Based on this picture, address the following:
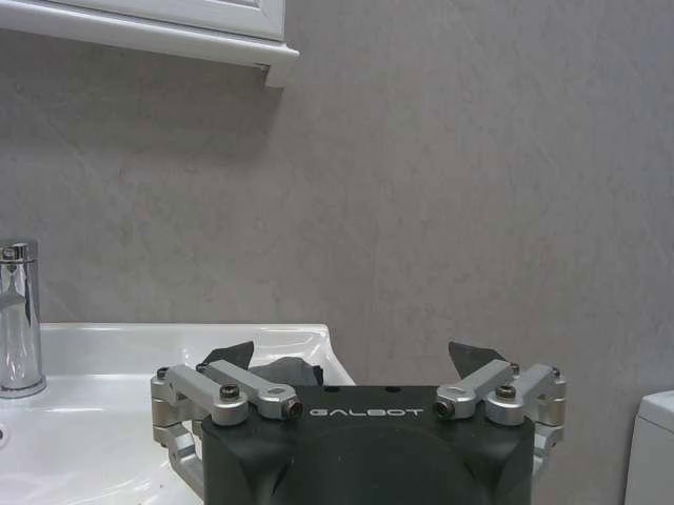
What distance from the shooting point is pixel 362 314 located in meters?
0.69

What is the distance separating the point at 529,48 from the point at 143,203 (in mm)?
698

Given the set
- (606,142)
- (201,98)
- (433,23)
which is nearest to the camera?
(201,98)

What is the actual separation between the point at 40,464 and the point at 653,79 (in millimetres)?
1167

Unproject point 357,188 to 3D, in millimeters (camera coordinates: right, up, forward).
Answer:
(41, 108, 670)

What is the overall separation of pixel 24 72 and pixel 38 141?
0.09 m

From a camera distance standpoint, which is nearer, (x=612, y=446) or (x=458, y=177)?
(x=458, y=177)

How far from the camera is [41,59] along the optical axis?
541 millimetres

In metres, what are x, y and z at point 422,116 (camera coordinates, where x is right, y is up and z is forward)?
(0.151, 0.233, 0.686)

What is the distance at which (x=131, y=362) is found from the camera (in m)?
0.58

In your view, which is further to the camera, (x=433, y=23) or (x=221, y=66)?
(x=433, y=23)

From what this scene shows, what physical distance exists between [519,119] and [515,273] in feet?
0.91

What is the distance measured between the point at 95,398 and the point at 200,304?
0.597ft

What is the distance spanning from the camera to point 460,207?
72.0cm

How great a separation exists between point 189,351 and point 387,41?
571mm

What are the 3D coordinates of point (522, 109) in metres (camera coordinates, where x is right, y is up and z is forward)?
(0.341, 0.261, 0.731)

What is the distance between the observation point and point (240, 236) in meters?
0.63

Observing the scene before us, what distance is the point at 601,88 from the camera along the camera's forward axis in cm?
76.8

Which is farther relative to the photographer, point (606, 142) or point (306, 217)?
point (606, 142)

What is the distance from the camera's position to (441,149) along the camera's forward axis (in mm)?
700

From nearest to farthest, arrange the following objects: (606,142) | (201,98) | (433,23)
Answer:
(201,98)
(433,23)
(606,142)

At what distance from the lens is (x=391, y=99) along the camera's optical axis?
2.195 feet

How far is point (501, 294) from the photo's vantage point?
75.9cm
